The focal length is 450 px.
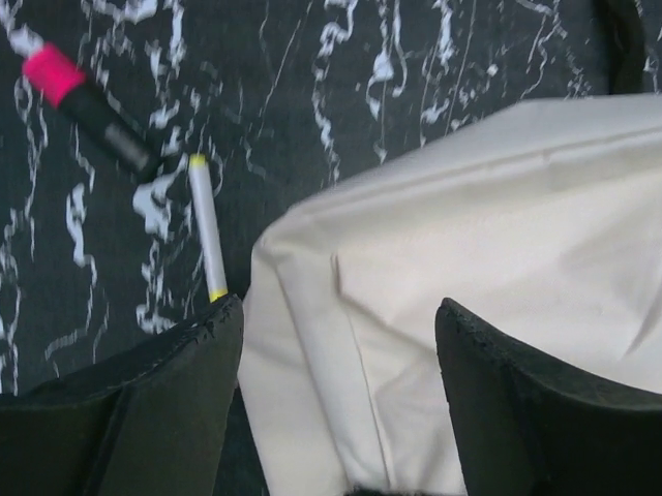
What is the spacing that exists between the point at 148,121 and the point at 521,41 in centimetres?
27.2

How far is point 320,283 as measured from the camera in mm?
248

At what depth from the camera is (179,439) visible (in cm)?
9.3

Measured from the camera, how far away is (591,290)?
229 mm

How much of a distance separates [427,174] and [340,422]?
147 millimetres

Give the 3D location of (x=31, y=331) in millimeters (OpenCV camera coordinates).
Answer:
(-205, 57, 309)

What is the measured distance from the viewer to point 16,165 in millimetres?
310

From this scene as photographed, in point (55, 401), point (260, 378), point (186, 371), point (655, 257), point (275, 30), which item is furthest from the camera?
point (275, 30)

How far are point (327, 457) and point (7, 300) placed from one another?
0.789 feet

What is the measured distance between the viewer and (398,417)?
0.25 metres

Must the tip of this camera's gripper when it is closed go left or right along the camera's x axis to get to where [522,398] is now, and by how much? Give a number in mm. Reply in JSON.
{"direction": "right", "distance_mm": 31}

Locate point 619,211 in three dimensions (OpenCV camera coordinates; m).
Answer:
(0.156, -0.020, 0.235)

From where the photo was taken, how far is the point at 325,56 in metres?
0.32

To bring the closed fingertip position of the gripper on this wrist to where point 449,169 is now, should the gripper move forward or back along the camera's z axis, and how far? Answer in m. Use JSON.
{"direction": "forward", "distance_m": 0.075}

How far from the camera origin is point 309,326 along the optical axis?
9.94 inches

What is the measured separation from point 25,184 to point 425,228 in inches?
10.68

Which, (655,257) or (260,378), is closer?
(655,257)

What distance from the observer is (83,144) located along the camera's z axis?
1.021 feet

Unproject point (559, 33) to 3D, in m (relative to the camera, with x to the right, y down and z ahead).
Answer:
(0.167, -0.157, 0.321)

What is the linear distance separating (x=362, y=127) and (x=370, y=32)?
0.07 metres

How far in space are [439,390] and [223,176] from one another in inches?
7.81

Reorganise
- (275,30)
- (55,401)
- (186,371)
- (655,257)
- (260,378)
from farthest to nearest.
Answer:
1. (275,30)
2. (260,378)
3. (655,257)
4. (186,371)
5. (55,401)

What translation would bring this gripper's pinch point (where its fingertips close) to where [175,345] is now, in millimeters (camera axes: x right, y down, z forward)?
(-36, 2, -51)

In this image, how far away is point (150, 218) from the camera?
0.31m

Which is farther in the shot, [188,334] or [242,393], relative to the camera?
[242,393]

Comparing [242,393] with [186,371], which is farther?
[242,393]

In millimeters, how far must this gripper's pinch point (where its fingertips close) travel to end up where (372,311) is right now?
99
